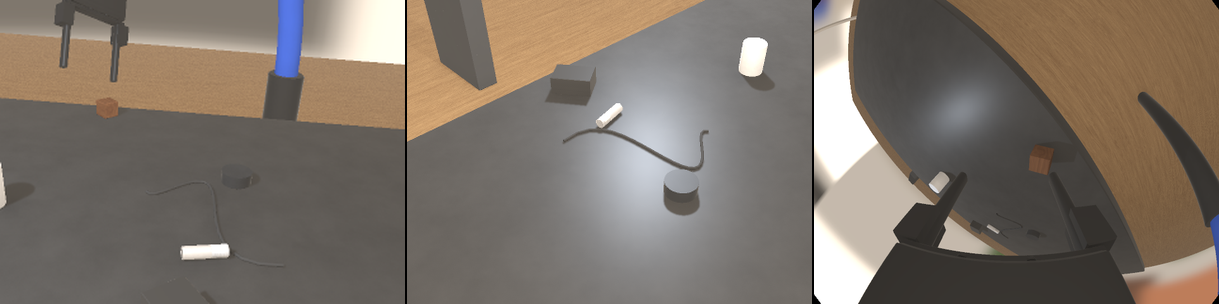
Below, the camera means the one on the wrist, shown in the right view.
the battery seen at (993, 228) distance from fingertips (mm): 438
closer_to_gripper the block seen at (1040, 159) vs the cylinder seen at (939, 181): block
